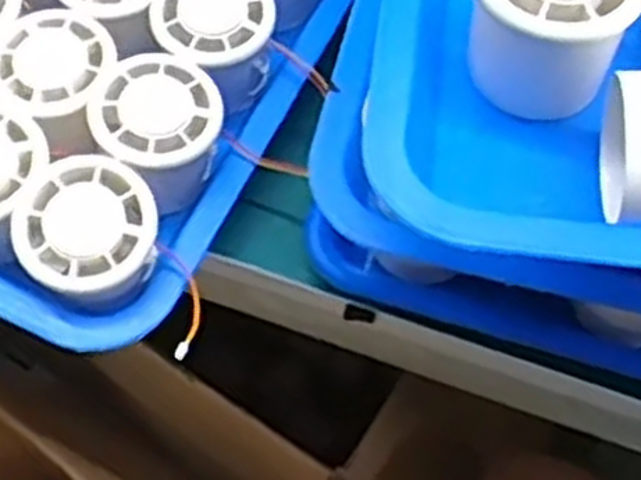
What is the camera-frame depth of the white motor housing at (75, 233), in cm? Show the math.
Opposite edges: (87, 154), (87, 309)
Real size across the view ≈ 6.6 cm
Size in the image = 309 - 154 = 155 px
Focal length ≈ 1000 px
Distance = focal length * real size / size in the image = 1000 * 6.6 / 155 = 42.6 cm
